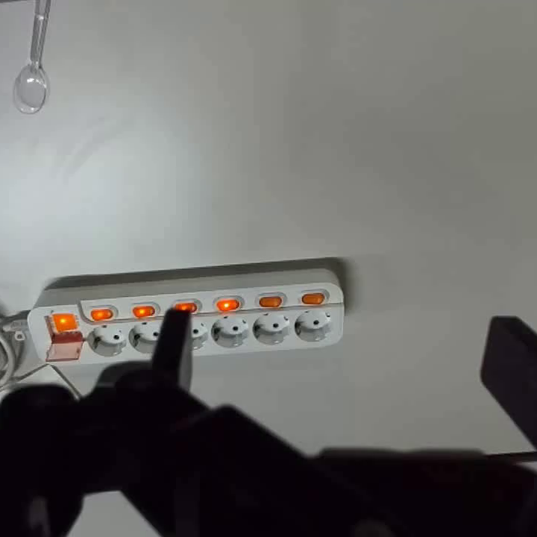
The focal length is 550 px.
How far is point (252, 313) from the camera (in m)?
0.55
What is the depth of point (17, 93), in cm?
47.3
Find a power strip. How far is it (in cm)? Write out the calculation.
Position in the image: (206, 286)
Opposite edges: (26, 326), (347, 299)
Span in the image = √((347 − 26)² + (326 − 299)²) = 322 px
Physical span ≈ 32.0 cm
Distance from the camera = focal length × physical span ÷ span in the image = 550 × 32.0 ÷ 322 = 54.7 cm
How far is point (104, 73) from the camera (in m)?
0.47
